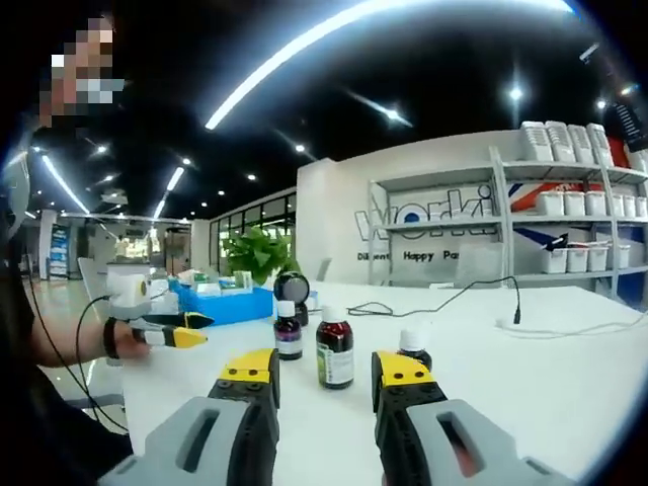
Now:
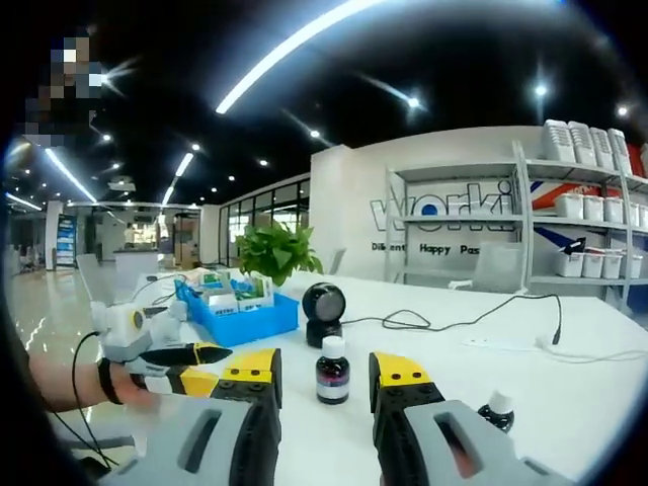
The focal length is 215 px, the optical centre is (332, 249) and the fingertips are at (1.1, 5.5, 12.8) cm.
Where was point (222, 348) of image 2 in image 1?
[206, 317]
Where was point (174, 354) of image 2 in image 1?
[168, 318]
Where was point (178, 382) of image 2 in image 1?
[171, 337]
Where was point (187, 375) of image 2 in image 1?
[179, 330]
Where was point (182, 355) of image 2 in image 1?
[175, 319]
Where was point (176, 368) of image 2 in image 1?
[170, 326]
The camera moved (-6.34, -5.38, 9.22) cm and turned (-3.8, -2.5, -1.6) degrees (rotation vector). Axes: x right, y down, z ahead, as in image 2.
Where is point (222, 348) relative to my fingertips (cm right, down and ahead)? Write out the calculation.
Same point in image 1: (206, 317)
Lens distortion: too large to triangulate
Estimated depth ≈ 24.3 cm
Right of the camera ≈ -15.1 cm
Down from the camera ≈ 13.6 cm
Offset = (right, down, depth) − fingertips = (-15.1, 13.6, 24.3) − (1.1, 5.5, 12.8) = (-16.2, 8.1, 11.5) cm
Between the fingers? no
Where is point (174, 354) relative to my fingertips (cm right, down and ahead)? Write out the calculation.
Same point in image 1: (168, 318)
Lens distortion: too large to triangulate
Estimated depth ≈ 20.6 cm
Right of the camera ≈ -21.5 cm
Down from the camera ≈ 14.4 cm
Offset = (right, down, depth) − fingertips = (-21.5, 14.4, 20.6) − (1.1, 5.5, 12.8) = (-22.6, 8.9, 7.8) cm
Between the fingers? no
